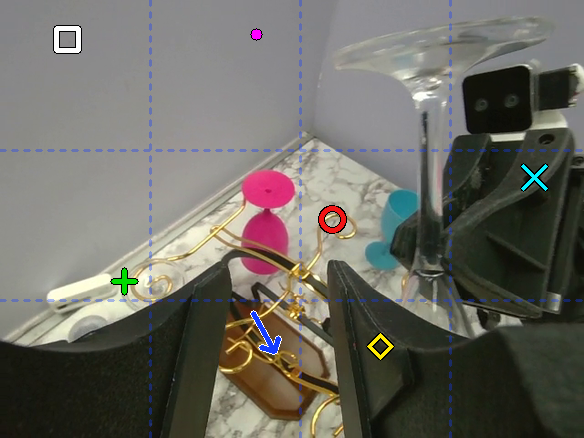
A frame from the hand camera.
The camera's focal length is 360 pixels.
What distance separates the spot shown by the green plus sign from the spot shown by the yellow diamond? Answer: ~704 millimeters
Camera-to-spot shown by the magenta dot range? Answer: ~668 millimeters
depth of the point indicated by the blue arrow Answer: ~507 millimeters
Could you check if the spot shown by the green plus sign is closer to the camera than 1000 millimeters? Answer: yes
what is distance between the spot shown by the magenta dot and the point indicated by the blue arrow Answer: ~563 millimeters
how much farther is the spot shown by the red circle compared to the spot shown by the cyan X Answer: ~665 millimeters
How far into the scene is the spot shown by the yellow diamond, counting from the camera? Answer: ~64 millimeters
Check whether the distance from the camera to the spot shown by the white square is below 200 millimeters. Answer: no
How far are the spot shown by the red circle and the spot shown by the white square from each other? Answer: ~591 millimeters
